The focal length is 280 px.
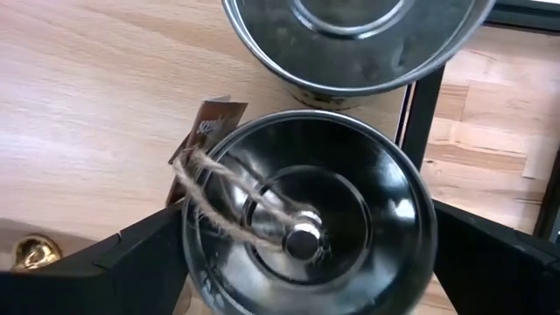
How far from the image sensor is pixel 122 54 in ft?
0.574

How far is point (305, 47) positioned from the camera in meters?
0.083

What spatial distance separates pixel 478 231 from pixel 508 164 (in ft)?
0.978

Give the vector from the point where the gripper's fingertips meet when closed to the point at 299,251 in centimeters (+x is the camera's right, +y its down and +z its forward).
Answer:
(-0.7, 0.8, -2.8)

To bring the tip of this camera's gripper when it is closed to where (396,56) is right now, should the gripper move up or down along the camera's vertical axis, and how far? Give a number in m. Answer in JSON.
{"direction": "up", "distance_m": 0.048}

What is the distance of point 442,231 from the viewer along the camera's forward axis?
89 mm

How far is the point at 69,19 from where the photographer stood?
0.175 m

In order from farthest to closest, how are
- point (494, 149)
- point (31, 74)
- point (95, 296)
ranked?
point (494, 149), point (31, 74), point (95, 296)

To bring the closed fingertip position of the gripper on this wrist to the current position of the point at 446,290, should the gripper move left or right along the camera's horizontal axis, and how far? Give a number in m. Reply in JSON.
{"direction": "right", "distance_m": 0.039}

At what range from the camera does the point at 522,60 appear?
291mm

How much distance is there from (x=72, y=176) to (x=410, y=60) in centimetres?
21.1

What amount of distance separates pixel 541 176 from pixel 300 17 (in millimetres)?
356

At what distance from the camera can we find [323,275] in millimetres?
87

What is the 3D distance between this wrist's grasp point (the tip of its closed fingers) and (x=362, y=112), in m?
0.076

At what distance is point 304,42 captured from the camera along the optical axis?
0.083m

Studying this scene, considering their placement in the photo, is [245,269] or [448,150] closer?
[245,269]

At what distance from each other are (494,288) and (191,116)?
164 millimetres

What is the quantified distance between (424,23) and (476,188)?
296mm

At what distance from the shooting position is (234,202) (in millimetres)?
86

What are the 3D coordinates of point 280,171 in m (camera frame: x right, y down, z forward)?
(-0.002, 0.004, 0.087)

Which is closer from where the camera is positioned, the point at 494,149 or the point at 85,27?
the point at 85,27

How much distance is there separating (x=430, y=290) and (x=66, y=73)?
0.399m

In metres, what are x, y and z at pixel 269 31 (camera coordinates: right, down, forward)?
(-0.005, -0.037, 0.083)

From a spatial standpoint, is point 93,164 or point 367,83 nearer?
point 367,83

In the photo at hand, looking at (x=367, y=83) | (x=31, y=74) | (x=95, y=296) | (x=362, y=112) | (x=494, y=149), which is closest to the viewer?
(x=95, y=296)

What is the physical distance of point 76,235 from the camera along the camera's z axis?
0.635ft

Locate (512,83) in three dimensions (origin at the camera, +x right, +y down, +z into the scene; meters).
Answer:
(0.237, -0.080, 0.295)
